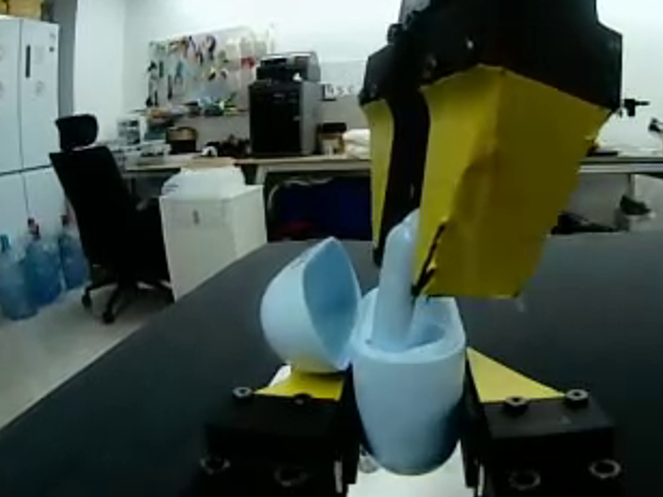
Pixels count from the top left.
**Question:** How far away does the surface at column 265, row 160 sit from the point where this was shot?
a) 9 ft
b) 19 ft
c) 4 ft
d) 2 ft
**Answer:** a

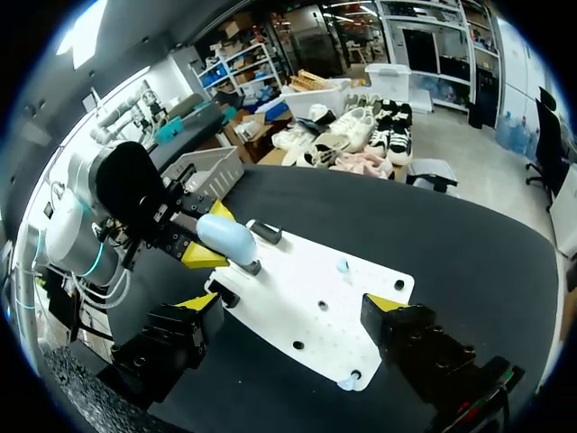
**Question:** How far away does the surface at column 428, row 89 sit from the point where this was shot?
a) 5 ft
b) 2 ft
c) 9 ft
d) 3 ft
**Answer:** a

